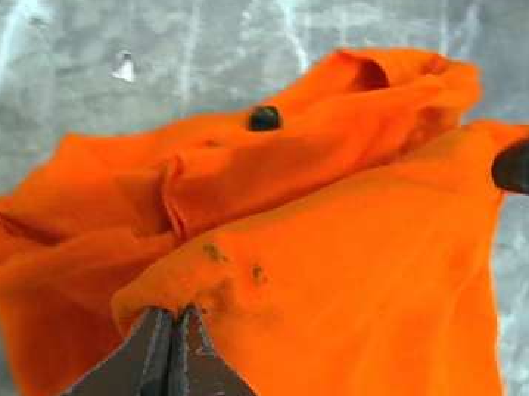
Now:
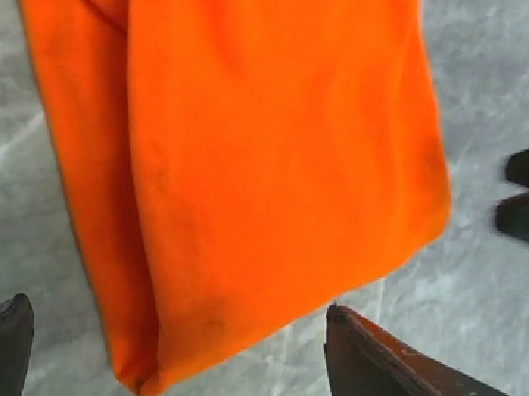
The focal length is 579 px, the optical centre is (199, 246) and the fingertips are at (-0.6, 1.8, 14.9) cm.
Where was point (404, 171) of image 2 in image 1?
[450, 394]
